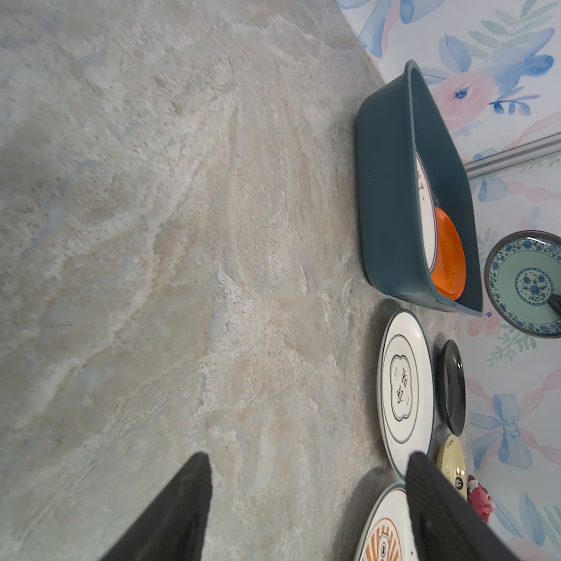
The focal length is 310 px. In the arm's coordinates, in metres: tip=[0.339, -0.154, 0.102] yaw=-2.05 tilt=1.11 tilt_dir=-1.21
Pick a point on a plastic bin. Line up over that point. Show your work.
Plastic bin: at (402, 127)
Where the gripper would land: (159, 432)
Gap right in the picture ≈ 0.174 m
Gap up in the picture ≈ 0.240 m
Picture right, in the arm's axes = (cos(yaw), sin(yaw)) = (cos(-2.05), sin(-2.05)) = (-0.461, -0.887)
Picture up, in the arm's axes = (-sin(yaw), cos(yaw)) = (0.887, -0.461)
Move = gap right * picture right + gap up * picture up = 0.174 * (-0.461, -0.887) + 0.240 * (0.887, -0.461) = (0.133, -0.265) m
Target = tip + move = (0.339, -0.154) + (0.133, -0.265) = (0.472, -0.419) m
Distance to move = sqrt(0.133^2 + (-0.265)^2) = 0.297 m
Already lined up (within 0.02 m)? 0.297 >= 0.02, so no
